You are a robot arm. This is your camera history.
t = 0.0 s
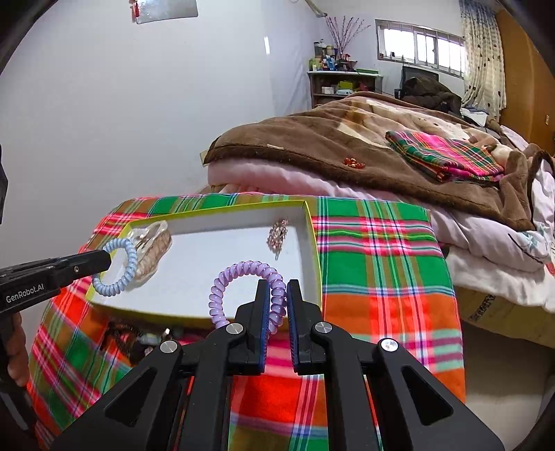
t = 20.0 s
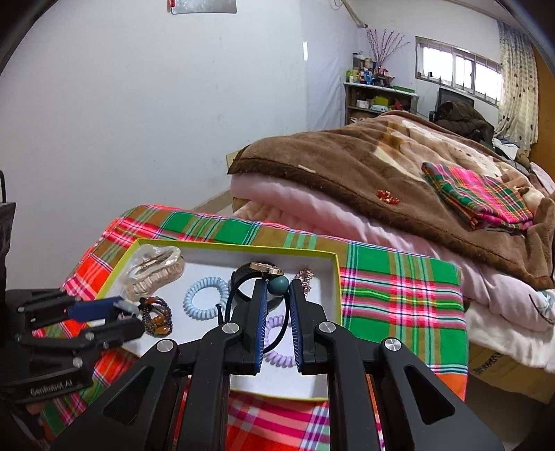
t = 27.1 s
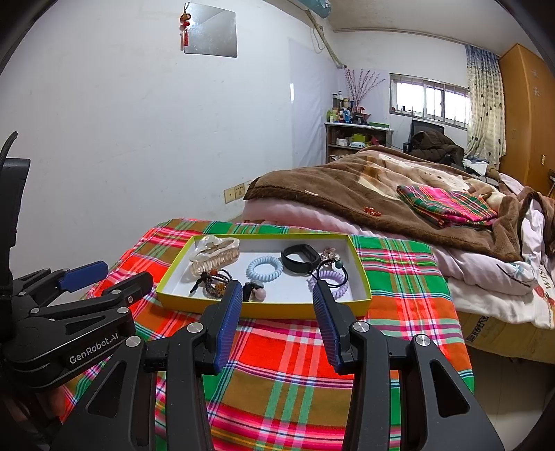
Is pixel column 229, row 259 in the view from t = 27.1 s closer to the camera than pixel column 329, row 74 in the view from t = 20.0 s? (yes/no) yes
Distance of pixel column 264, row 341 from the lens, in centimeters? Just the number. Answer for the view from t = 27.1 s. 22.1
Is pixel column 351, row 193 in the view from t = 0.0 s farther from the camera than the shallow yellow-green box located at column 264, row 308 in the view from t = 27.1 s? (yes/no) yes
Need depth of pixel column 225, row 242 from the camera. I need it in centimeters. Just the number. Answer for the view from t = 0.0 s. 26.8
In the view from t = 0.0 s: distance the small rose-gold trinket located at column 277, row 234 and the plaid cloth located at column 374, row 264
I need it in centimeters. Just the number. 12.2
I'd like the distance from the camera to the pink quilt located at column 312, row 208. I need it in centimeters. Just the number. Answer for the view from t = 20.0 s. 40.2
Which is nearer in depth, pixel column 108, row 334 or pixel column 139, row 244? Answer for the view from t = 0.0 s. pixel column 108, row 334
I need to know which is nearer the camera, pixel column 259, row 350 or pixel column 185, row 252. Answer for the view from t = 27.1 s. pixel column 259, row 350
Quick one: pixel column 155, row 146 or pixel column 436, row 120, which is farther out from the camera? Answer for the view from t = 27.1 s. pixel column 436, row 120
